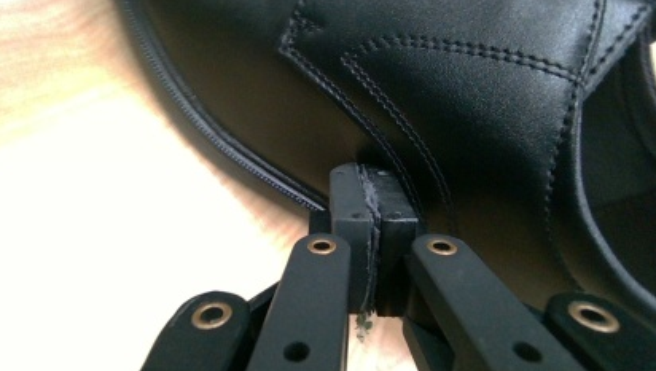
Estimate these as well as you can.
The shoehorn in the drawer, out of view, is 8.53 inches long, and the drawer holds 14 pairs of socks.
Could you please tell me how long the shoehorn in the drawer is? The shoehorn in the drawer is 8.53 inches long.
how far away is the shoe at pixel x=465, y=99 from the camera in this shot 88 millimeters
Can you tell how far pixel x=319, y=217 is from the camera? 93 millimeters
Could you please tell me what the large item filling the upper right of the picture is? A black leather-look shoe
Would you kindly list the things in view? Black shoe, black gripper, pale wood-look surface
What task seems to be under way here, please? Gripping or handling a shoe
